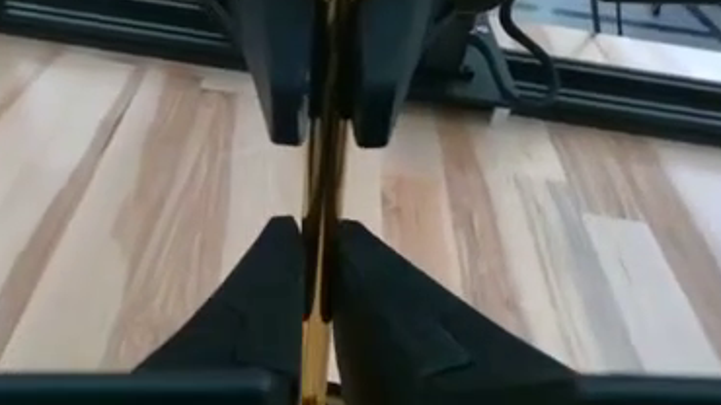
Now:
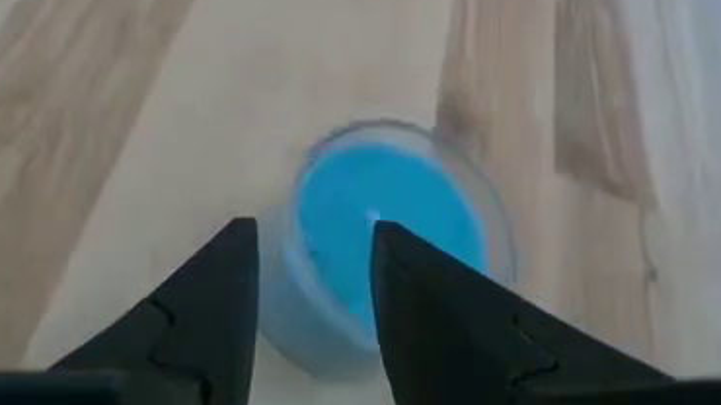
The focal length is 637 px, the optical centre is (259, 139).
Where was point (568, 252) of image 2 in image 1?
out of view
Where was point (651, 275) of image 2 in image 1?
out of view
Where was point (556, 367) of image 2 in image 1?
on the gripper
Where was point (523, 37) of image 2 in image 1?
hidden
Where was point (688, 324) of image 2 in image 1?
out of view
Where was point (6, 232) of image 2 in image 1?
out of view
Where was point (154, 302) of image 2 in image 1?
on the gripper
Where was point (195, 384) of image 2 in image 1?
on the gripper
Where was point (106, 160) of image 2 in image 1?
out of view
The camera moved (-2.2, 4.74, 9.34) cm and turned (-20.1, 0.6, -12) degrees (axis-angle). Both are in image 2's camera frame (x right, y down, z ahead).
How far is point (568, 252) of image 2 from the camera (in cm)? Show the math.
In image 1: out of view, so can't triangulate
Estimated depth: about 19.0 cm
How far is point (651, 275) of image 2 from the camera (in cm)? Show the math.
In image 1: out of view, so can't triangulate
Estimated depth: about 19.4 cm
